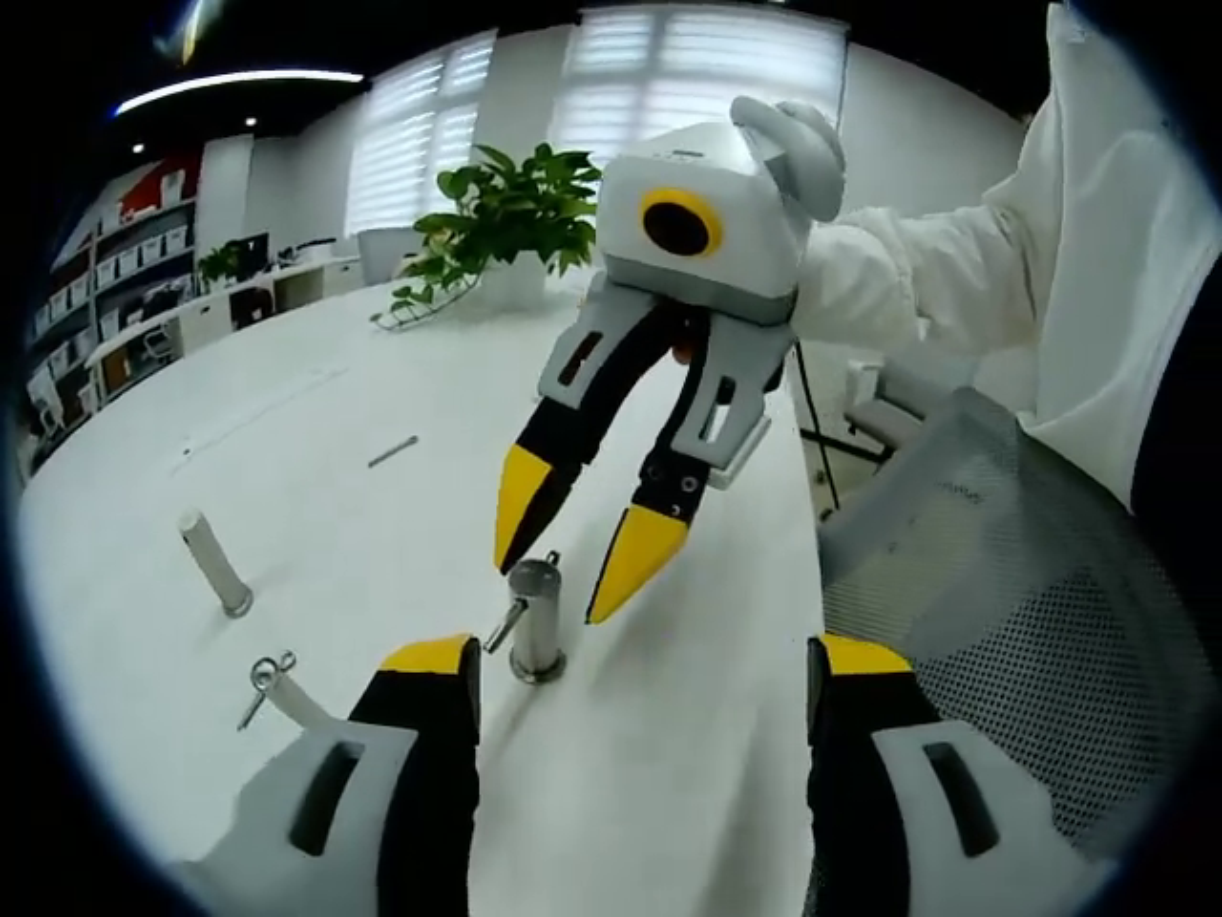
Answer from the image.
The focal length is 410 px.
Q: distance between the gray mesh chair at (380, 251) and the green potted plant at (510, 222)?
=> roughly 1037 millimetres
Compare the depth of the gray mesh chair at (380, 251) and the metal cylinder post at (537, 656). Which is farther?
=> the gray mesh chair
